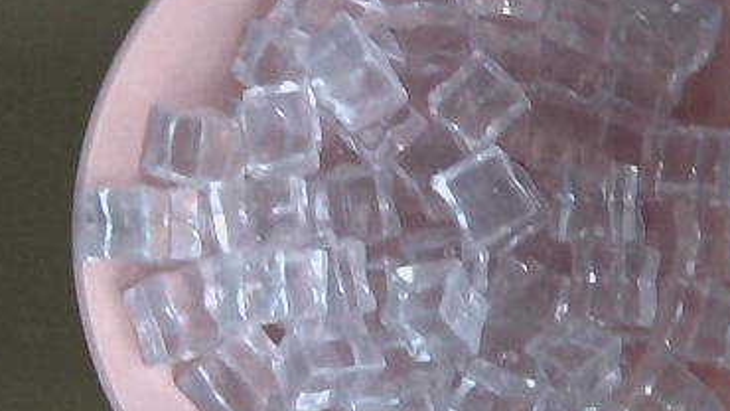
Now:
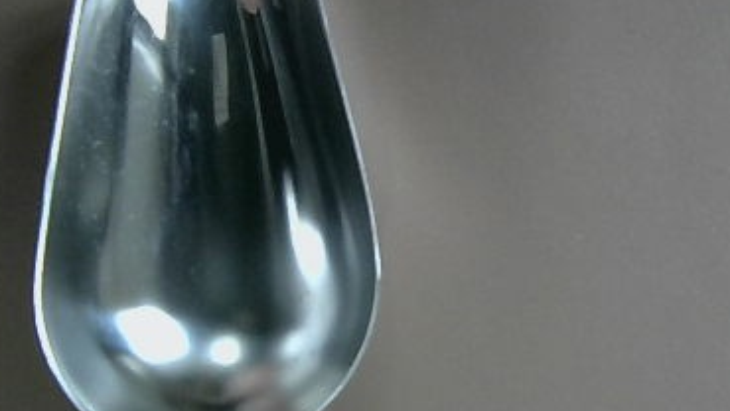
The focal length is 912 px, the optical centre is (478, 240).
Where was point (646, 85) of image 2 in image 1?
out of view
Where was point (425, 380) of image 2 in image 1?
out of view
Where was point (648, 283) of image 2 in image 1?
out of view
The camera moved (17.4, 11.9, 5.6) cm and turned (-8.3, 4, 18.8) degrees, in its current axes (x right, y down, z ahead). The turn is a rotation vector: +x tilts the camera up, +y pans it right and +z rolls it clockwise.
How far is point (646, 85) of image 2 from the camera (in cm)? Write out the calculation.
Match in image 1: out of view, so can't triangulate
Depth ≈ 27.4 cm
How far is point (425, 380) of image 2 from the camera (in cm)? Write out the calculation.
Match in image 1: out of view, so can't triangulate
Depth ≈ 29.0 cm
